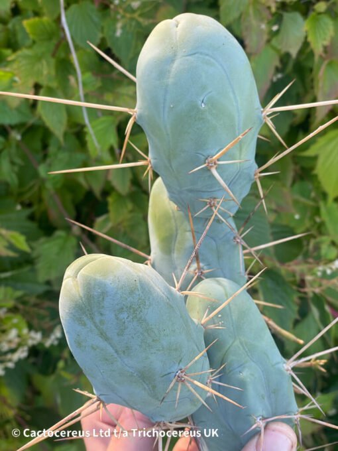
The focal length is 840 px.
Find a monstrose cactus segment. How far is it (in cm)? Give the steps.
Position in the image: (197, 109)
Edges: (185, 13), (207, 216)
Size in the image = √((207 - 185)² + (216 - 13)²) = 204 px
Physical size ≈ 8.0 cm
Distance from the camera = focal length × physical size / size in the image = 840 × 8.0 / 204 = 32.9 cm
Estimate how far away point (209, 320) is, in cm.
35.3
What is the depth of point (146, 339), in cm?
30.2
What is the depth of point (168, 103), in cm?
32.7
